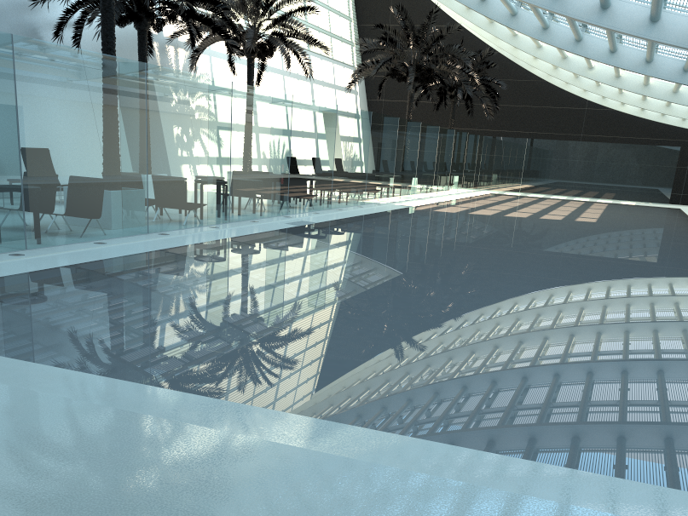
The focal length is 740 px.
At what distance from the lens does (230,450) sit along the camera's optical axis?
3.82 m

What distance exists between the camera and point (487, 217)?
72.9 ft

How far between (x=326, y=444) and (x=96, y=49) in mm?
19933

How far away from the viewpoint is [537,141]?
1542 inches

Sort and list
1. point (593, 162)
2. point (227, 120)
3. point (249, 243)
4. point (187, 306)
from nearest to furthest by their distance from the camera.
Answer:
point (187, 306) → point (249, 243) → point (227, 120) → point (593, 162)

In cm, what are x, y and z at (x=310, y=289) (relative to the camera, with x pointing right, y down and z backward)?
(-40, 37, -896)

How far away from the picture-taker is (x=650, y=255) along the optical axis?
15206 mm

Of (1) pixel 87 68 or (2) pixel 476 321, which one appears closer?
(2) pixel 476 321

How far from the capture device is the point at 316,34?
37.3m

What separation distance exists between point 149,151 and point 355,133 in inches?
393

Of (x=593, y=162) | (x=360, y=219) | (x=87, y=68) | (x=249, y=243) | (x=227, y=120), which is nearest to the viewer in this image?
(x=87, y=68)

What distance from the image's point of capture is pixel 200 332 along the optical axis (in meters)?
6.50

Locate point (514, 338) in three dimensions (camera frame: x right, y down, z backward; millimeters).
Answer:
(1623, 765, -7109)

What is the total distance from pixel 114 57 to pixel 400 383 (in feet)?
27.2

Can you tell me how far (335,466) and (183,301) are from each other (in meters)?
4.42

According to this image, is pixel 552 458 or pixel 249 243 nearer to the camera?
pixel 552 458

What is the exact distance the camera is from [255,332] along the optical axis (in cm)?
664

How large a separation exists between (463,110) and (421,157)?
1365cm

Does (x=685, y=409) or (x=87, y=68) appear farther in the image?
(x=87, y=68)

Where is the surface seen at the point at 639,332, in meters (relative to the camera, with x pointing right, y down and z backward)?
(3.06, 0.77, -7.78)

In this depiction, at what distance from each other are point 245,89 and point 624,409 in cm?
1195

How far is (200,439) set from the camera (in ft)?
12.9

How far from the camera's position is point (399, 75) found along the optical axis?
31.2 meters
